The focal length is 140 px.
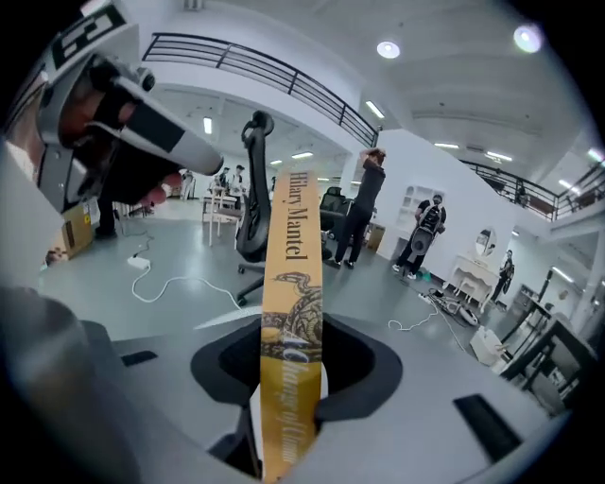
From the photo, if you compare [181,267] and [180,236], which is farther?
[180,236]

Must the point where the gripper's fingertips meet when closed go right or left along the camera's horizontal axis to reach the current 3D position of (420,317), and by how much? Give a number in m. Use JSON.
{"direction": "right", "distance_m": 1.294}

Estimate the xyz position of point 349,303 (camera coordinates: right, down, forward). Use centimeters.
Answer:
(44.7, 53.6, 119.4)

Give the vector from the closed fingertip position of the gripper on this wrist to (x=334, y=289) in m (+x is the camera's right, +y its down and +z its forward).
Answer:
(0.352, 0.401, 1.264)

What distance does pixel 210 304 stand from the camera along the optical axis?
32.51 inches

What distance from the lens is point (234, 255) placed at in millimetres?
1561

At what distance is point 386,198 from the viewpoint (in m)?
3.369

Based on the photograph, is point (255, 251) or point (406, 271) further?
point (406, 271)

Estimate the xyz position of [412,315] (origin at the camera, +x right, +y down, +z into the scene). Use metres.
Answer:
(1.184, 0.744, 1.177)

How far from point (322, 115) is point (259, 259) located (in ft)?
11.493

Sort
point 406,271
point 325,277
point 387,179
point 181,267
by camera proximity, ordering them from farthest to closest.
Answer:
point 387,179 → point 406,271 → point 325,277 → point 181,267

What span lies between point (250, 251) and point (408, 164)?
4.247 metres

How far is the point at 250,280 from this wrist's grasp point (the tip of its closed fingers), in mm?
1200

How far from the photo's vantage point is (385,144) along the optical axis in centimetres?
334.1

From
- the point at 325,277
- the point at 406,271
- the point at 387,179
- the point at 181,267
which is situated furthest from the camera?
the point at 387,179

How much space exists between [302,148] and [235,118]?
2277 mm

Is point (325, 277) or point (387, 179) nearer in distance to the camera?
point (325, 277)

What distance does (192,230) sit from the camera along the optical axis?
6.459 feet

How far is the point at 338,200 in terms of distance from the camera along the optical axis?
247.6 cm

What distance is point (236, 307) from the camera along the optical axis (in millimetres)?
876

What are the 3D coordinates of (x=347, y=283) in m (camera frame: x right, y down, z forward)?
(0.549, 0.446, 1.568)

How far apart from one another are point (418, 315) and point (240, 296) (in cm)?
175.6

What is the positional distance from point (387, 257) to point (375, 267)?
108.5 centimetres

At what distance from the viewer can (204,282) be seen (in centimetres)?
101.2

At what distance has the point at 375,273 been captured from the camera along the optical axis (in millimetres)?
2036

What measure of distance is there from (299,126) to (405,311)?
369.5 centimetres

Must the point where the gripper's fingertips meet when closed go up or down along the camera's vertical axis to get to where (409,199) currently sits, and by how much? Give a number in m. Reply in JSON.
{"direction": "up", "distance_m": 1.125}
